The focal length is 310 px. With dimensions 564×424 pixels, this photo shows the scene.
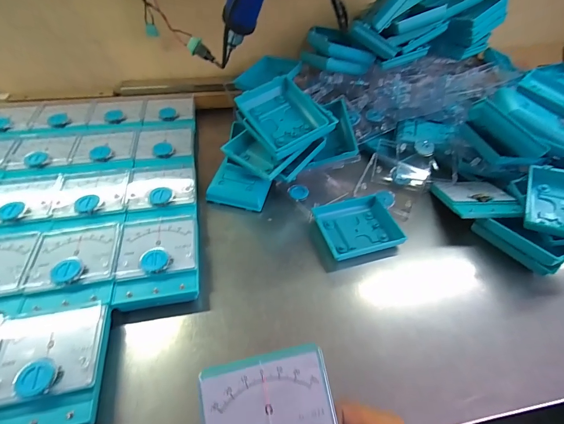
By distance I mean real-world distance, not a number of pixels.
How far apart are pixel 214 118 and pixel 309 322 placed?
0.488 metres

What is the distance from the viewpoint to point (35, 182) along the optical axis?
471mm

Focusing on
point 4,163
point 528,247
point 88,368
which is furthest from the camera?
point 4,163

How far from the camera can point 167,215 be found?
17.37 inches

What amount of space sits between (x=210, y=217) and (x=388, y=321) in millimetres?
294

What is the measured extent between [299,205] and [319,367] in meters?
0.299

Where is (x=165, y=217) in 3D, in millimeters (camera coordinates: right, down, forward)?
(-166, 8, 439)

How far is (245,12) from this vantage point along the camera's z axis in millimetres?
368

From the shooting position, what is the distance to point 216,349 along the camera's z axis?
350 mm

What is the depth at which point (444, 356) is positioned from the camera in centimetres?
36.3

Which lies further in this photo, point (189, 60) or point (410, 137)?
point (189, 60)

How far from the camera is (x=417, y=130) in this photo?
58.6 cm

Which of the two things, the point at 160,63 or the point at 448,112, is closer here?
the point at 448,112

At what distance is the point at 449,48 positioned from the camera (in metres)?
0.647

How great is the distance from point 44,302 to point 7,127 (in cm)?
41.1

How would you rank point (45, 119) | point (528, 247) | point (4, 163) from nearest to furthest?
point (528, 247)
point (4, 163)
point (45, 119)

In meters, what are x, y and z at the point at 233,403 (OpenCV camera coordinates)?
(-0.037, 0.146, 0.235)

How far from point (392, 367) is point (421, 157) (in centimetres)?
36.6

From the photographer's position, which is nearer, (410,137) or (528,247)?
(528,247)

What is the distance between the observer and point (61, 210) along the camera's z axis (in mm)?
432

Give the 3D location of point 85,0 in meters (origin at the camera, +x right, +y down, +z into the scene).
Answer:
(-0.365, -0.392, 0.571)

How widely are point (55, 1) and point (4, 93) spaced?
0.216 metres

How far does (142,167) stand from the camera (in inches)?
19.73
